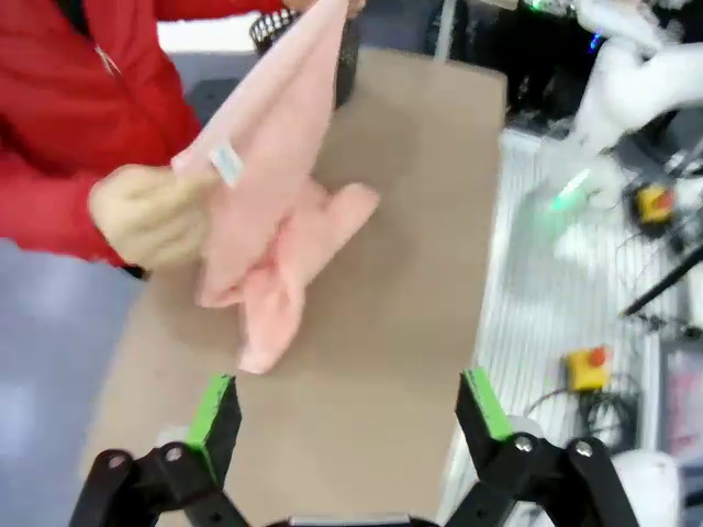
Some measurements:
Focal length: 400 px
Operator: Compute the norm of the vector from pixel (531, 389) to pixel (73, 121). (in cm)
Robot: It comes to 94.9 cm.
Operator: Next, the distance between pixel (131, 305) and pixel (392, 249). (in cm)
Robot: About 146.3 cm, straight-line.
Operator: So which is further, pixel (73, 121) or pixel (511, 450)?
Robot: It's pixel (73, 121).
Operator: Which is further into the scene, pixel (633, 55) or pixel (653, 311)?
Robot: The farther one is pixel (653, 311).
Operator: Which is farther out, pixel (392, 249) or pixel (131, 305)?
Robot: Pixel (131, 305) is the more distant one.
Operator: Along the viewing direction, how far away is pixel (531, 389)? (in cm)
Robot: 71.4 cm or so.
Operator: Give an estimate of the distance between pixel (511, 450) and pixel (633, 55). (in cm)
Robot: About 88.6 cm apart.
